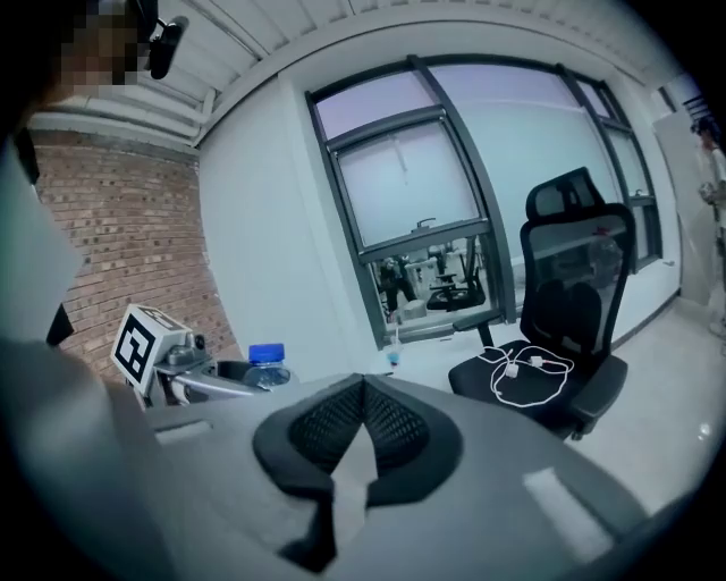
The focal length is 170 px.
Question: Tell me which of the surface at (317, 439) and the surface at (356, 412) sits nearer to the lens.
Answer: surface at (317, 439)

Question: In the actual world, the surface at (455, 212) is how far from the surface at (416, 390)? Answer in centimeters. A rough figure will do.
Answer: 116

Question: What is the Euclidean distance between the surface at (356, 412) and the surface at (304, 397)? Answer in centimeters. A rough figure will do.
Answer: 4

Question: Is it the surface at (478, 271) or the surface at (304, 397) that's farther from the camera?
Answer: surface at (478, 271)

